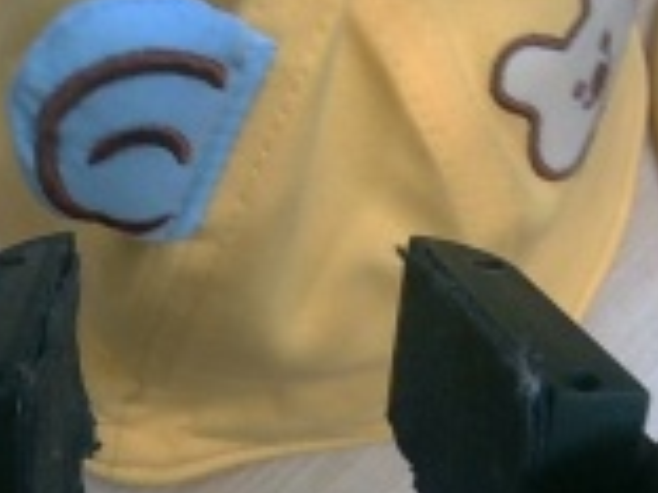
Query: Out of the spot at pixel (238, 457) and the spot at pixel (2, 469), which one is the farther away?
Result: The spot at pixel (238, 457)
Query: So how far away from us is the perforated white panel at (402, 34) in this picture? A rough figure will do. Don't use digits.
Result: Not in this picture
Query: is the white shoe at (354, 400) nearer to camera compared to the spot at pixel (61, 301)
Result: No white shoe visible
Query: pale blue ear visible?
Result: Yes
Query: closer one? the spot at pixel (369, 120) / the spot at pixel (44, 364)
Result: The spot at pixel (44, 364)
